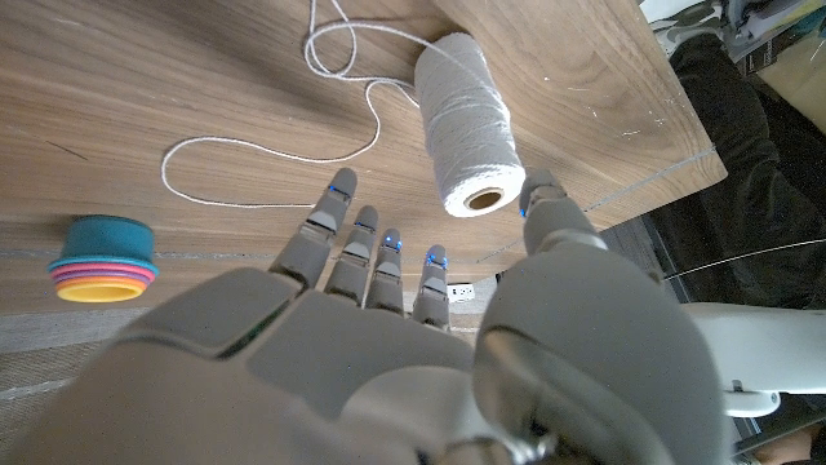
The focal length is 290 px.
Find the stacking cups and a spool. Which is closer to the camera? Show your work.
Stacking cups: pixel (105, 256), depth ~ 25.3 cm
Spool: pixel (467, 123), depth ~ 16.1 cm
Comparison: 16.1 < 25.3
Answer: spool
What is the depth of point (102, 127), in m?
0.19
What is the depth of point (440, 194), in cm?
16.7
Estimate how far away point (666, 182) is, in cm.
51.8
